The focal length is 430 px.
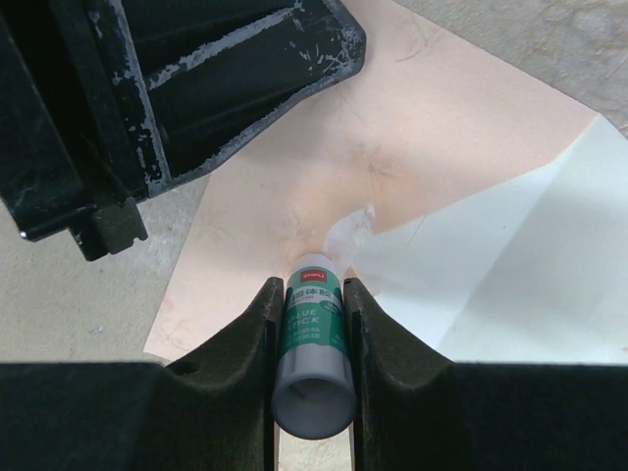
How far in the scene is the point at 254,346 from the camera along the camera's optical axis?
0.270ft

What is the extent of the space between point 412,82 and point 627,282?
0.388 ft

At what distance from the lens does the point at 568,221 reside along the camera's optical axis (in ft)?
0.52

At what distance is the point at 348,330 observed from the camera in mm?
108

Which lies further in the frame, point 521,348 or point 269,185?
point 521,348

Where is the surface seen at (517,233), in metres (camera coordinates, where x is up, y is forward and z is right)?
(0.001, 0.161, 0.078)

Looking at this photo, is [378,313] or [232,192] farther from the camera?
[232,192]

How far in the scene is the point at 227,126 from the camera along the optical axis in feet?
0.34

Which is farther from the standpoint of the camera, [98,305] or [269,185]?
[98,305]

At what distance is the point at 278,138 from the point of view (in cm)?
15.1

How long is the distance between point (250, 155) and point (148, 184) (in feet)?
0.23

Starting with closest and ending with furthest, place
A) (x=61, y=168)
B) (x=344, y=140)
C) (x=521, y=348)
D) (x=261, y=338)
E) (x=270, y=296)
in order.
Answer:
1. (x=61, y=168)
2. (x=261, y=338)
3. (x=270, y=296)
4. (x=344, y=140)
5. (x=521, y=348)

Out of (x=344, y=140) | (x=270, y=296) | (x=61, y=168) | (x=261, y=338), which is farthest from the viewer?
(x=344, y=140)

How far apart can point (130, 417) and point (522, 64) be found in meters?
0.15

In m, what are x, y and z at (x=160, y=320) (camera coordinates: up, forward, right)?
(-0.036, 0.180, -0.065)

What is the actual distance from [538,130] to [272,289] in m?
0.11

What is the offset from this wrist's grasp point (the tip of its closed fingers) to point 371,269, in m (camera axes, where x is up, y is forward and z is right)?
(0.015, 0.020, 0.022)

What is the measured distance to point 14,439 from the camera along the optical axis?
3.1 cm

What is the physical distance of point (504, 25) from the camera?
136 mm

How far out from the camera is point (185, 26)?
90 mm

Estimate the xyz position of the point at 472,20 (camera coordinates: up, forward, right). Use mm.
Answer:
(69, 135, 51)

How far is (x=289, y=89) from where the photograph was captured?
11.6 centimetres

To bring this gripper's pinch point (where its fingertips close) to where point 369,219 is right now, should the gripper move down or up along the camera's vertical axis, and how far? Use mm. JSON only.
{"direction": "up", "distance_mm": 34}

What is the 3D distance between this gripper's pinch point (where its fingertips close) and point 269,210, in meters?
0.04

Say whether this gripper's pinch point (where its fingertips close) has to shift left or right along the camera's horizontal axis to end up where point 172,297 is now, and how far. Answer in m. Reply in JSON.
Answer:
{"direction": "left", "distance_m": 0.059}

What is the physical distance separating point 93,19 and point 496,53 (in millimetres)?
122
